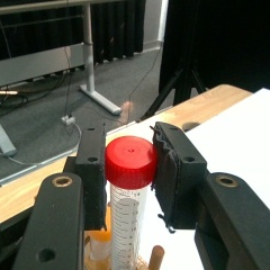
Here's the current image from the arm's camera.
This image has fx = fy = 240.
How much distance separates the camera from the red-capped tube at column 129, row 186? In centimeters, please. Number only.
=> 8.6
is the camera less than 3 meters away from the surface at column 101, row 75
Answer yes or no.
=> yes
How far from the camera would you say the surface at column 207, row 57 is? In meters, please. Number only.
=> 1.438
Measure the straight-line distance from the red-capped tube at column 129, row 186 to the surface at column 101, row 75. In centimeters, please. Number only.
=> 222.5
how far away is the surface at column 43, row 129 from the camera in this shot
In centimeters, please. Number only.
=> 150.0
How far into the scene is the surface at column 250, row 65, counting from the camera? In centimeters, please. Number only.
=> 122.0
